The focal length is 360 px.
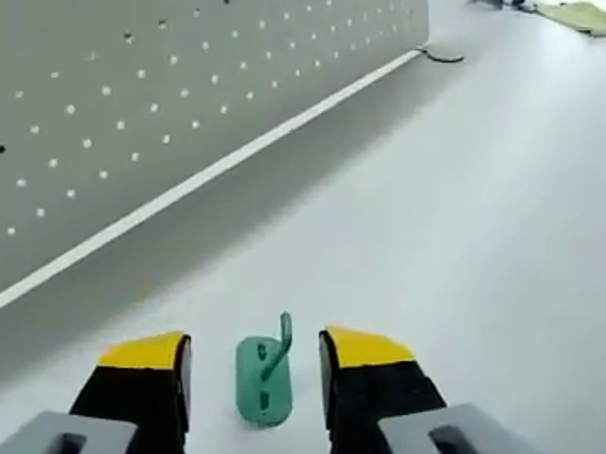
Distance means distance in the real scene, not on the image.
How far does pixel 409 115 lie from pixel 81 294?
0.987 ft

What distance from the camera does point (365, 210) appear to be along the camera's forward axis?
0.23m

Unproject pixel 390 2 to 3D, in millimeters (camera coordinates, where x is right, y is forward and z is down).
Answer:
(105, 323, -235)

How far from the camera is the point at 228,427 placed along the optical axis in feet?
0.47

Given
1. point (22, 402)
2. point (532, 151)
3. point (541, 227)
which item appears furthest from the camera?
point (532, 151)

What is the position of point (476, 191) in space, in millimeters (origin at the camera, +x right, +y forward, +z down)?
(121, 226, -20)

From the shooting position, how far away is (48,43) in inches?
5.56

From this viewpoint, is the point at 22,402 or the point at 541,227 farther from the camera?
the point at 541,227

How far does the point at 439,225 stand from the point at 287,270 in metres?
0.10

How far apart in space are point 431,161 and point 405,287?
0.372ft

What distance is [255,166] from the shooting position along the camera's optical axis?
0.28 meters

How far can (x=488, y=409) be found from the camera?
13.1 cm

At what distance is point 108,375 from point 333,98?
1.055 ft

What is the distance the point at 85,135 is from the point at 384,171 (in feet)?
0.68

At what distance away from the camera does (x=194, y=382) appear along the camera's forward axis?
16.0cm

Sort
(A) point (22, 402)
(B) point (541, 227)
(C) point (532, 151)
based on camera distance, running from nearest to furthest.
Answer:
(A) point (22, 402) < (B) point (541, 227) < (C) point (532, 151)

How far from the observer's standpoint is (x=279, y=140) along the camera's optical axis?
298 millimetres

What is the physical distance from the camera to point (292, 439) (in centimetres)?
13.7

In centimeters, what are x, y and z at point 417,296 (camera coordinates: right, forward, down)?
(6.1, 18.1, 3.8)

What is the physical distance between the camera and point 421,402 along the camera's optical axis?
0.07 m

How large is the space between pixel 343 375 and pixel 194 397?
0.10 meters

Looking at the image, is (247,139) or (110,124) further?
(247,139)

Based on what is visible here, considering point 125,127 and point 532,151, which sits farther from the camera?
point 532,151
